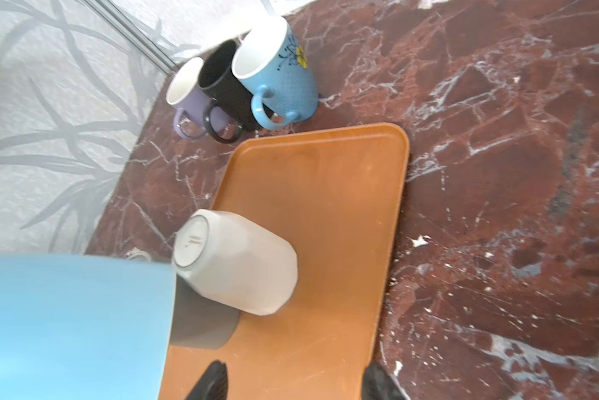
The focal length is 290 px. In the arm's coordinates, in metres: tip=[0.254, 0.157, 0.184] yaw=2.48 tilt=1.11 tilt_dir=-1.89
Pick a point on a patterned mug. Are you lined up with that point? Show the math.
Patterned mug: at (281, 79)
Going straight down, the gripper lands at: (417, 383)
Gap right in the image ≈ -0.067 m
Gap up in the image ≈ 0.290 m
Image right, in the arm's axes = (cos(yaw), sin(yaw)) = (cos(2.48), sin(2.48)) = (-0.789, 0.614)
Image up, in the arm's axes = (-sin(yaw), cos(yaw)) = (-0.614, -0.789)
Move = gap right * image right + gap up * image up = -0.067 * (-0.789, 0.614) + 0.290 * (-0.614, -0.789) = (-0.125, -0.270) m
Goal = tip + move = (0.254, 0.157) + (-0.125, -0.270) = (0.129, -0.113) m
Length of the move = sqrt((-0.125)^2 + (-0.270)^2) = 0.298 m
Lined up (within 0.02 m)? 0.298 >= 0.02, so no
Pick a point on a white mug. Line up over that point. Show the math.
White mug: at (241, 266)
Going straight down, the gripper lands at: (417, 383)
Gap right in the image ≈ -0.107 m
Gap up in the image ≈ 0.084 m
Image right, in the arm's axes = (cos(yaw), sin(yaw)) = (cos(2.48), sin(2.48)) = (-0.789, 0.614)
Image up, in the arm's axes = (-sin(yaw), cos(yaw)) = (-0.614, -0.789)
Move = gap right * image right + gap up * image up = -0.107 * (-0.789, 0.614) + 0.084 * (-0.614, -0.789) = (0.033, -0.132) m
Goal = tip + move = (0.254, 0.157) + (0.033, -0.132) = (0.287, 0.025) m
Length of the move = sqrt(0.033^2 + (-0.132)^2) = 0.136 m
Lined up to begin with (within 0.02 m)? 0.136 >= 0.02, so no
